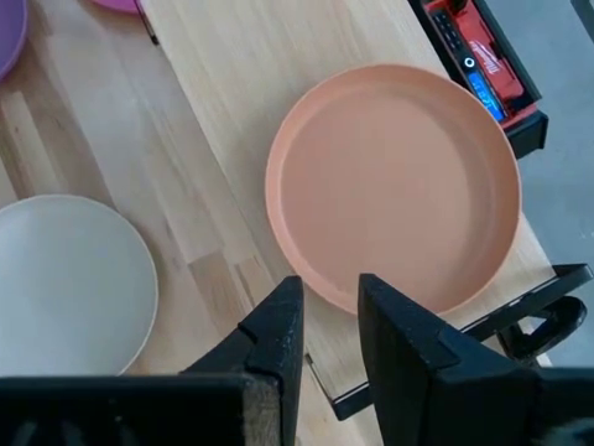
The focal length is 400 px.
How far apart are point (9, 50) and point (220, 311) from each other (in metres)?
0.359

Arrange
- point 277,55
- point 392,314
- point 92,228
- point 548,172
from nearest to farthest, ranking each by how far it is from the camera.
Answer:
point 392,314
point 277,55
point 92,228
point 548,172

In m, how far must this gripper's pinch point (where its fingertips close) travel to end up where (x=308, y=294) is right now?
0.183

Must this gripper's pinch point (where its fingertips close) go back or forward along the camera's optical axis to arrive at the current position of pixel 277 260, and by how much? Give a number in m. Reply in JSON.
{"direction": "forward", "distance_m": 0.179}

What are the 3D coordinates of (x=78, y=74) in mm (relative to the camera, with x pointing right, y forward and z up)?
(-242, 441, 164)

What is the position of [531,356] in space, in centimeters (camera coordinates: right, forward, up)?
(24.7, 42.0, -14.0)

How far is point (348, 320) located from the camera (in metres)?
0.289

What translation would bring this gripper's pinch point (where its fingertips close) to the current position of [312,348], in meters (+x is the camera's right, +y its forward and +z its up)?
(0.001, 0.177, -0.070)

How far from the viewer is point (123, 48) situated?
450 mm

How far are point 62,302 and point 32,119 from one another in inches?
7.89

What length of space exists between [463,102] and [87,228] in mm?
369

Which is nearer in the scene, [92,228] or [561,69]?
[92,228]

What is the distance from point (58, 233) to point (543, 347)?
51.7 cm

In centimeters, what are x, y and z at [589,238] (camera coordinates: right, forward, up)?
(102.1, 139.3, -5.4)

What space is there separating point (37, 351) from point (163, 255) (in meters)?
0.151

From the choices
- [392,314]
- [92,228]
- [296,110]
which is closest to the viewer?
[392,314]

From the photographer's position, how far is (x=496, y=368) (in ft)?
0.195

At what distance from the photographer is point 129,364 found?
38.0cm

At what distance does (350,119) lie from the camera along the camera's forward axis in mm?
309

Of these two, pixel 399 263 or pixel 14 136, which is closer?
pixel 399 263

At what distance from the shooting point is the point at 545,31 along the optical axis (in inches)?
58.65

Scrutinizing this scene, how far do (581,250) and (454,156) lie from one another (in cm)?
138.1

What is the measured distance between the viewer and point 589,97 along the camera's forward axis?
4.826 ft

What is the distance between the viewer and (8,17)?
1.410 feet

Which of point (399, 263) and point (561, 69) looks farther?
point (561, 69)

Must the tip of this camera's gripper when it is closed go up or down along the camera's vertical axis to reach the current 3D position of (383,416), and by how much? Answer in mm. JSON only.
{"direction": "down", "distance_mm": 21}

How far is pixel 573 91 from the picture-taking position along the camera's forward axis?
146.8 centimetres
